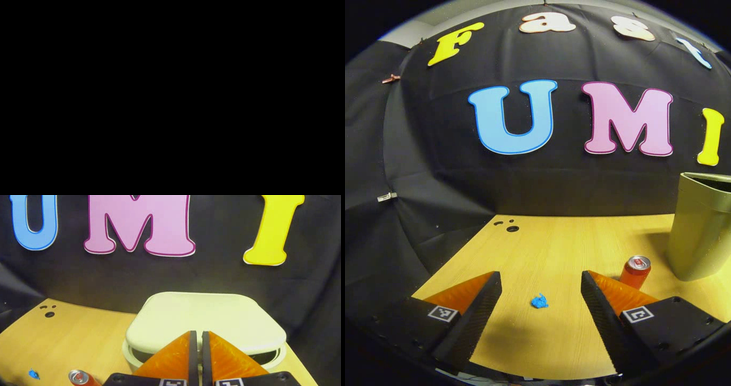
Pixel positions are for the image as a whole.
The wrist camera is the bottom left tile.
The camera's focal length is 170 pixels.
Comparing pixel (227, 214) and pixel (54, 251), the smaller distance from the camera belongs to pixel (227, 214).
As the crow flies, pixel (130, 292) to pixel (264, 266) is 19 inches.
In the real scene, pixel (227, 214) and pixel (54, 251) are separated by 24 inches, point to point.
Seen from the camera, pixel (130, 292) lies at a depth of 24 inches.
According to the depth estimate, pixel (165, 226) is 17 inches from the camera.
